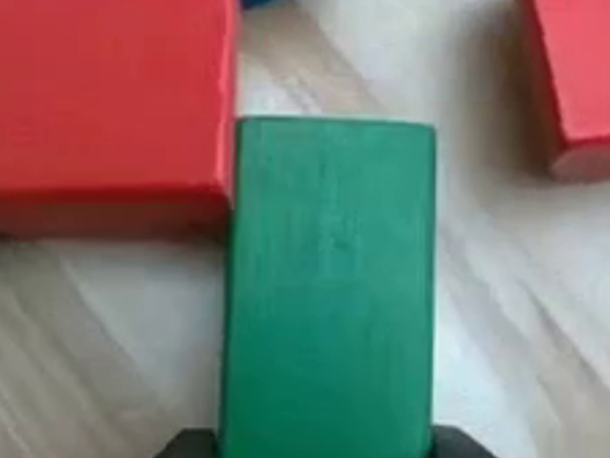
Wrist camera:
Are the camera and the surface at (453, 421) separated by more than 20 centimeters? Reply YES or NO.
NO
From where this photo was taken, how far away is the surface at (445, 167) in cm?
11.8
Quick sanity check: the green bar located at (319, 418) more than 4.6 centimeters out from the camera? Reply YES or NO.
YES
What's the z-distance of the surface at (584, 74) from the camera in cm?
10.2
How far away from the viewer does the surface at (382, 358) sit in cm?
9.8
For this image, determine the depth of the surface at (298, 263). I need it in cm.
9.9
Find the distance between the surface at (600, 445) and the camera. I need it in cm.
11.2
